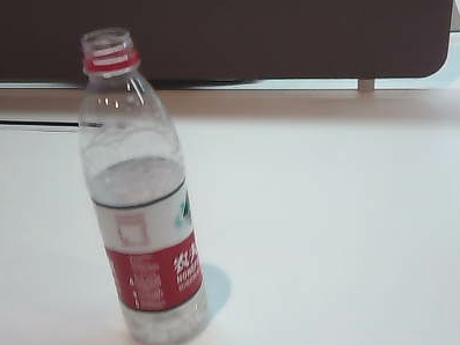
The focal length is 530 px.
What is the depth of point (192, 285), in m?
0.37
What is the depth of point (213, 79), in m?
0.80
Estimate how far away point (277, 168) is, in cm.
59.2
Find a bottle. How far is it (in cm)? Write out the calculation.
Position in the image: (141, 196)
Edges: (92, 199), (185, 176)
Apparent size = √((185 − 92)² + (199 − 176)²) = 96 px
Actual size ≈ 6.0 cm
Distance = focal length × actual size / apparent size = 530 × 6.0 / 96 = 33.1 cm
